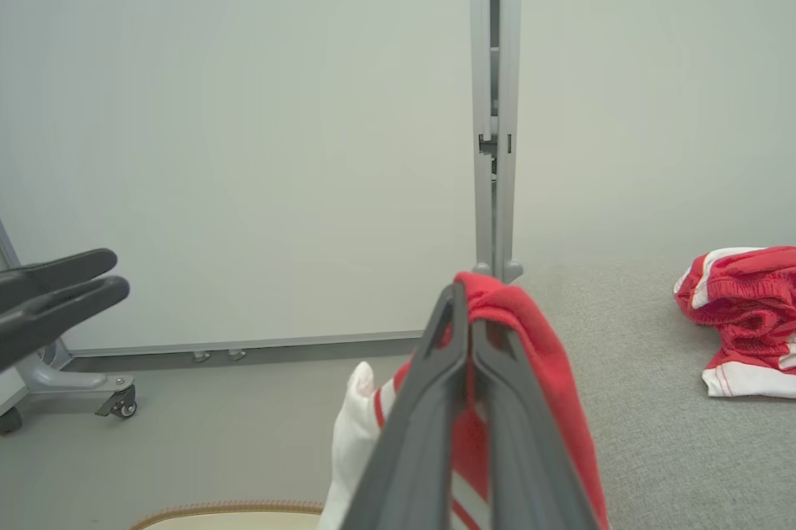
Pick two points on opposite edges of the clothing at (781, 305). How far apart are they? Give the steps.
True size ≈ 12.7 cm
Endpoints: (778, 247), (786, 397)
Apparent size = √((786 - 778)² + (397 - 247)²) = 150 px
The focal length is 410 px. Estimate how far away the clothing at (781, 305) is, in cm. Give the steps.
Depth = focal length × true size / apparent size = 410 × 12.7 / 150 = 34.7 cm
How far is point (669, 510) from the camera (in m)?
0.26
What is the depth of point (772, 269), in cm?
34.4
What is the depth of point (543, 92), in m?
0.75
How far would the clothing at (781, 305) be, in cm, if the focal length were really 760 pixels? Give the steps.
Depth = focal length × true size / apparent size = 760 × 12.7 / 150 = 64.3 cm
